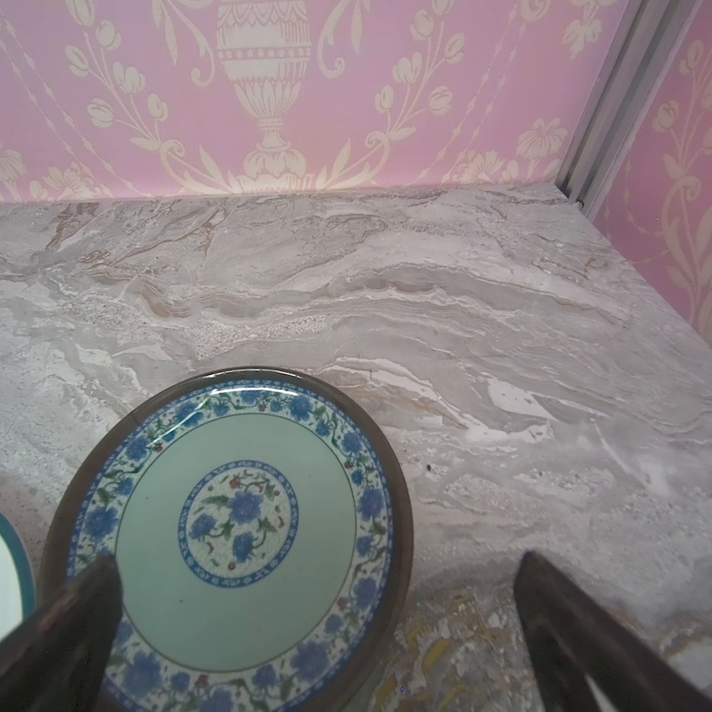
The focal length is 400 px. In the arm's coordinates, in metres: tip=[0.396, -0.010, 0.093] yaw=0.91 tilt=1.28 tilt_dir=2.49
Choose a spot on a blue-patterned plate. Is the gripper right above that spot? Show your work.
Blue-patterned plate: pixel (235, 524)
Where the gripper would land: (317, 652)
Offset right in the picture ~ -0.036 m
Offset up in the picture ~ 0.047 m
Picture right, in the arm's axes = (cos(yaw), sin(yaw)) = (cos(0.91), sin(0.91)) = (0.614, 0.790)
Picture up, in the arm's axes = (-sin(yaw), cos(yaw)) = (-0.790, 0.614)
Move = offset right * picture right + offset up * picture up = -0.036 * (0.614, 0.790) + 0.047 * (-0.790, 0.614) = (-0.059, 0.000) m
Target = tip + move = (0.396, -0.010) + (-0.059, 0.000) = (0.337, -0.010) m
Distance to move = sqrt((-0.059)**2 + 0.000**2) = 0.059 m
Lined up (within 0.02 m)? 0.059 >= 0.02, so no
